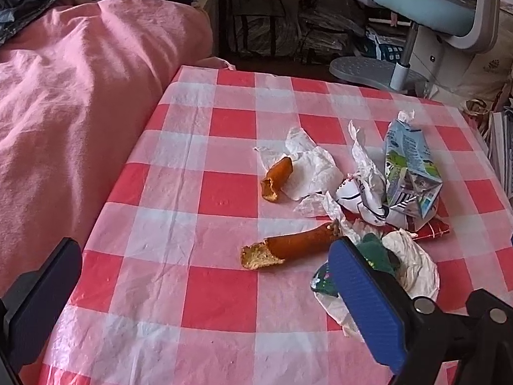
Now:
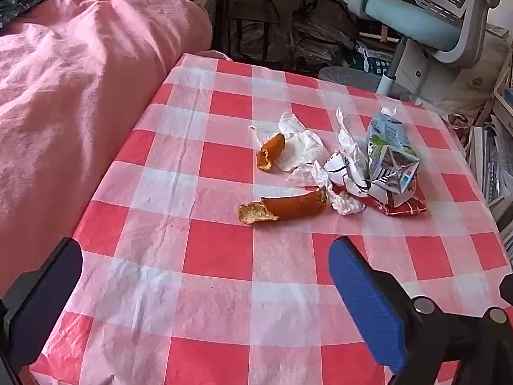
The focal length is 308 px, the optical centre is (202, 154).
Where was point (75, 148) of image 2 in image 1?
[64, 192]
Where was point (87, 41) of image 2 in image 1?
[76, 65]
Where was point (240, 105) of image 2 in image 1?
[242, 123]
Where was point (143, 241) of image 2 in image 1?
[139, 294]
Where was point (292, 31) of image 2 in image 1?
[299, 23]
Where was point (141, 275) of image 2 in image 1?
[138, 331]
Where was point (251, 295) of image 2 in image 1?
[254, 348]
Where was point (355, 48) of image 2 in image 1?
[365, 35]
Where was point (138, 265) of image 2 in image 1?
[134, 320]
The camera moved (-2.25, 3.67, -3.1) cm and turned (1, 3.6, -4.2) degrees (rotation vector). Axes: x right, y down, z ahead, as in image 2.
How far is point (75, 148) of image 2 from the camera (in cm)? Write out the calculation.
In image 1: (64, 192)
Lens distortion: too large to triangulate
Estimated depth ~ 29.3 cm
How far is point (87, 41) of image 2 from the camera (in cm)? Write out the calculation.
In image 1: (76, 65)
Lens distortion: too large to triangulate
Estimated depth ~ 41.8 cm
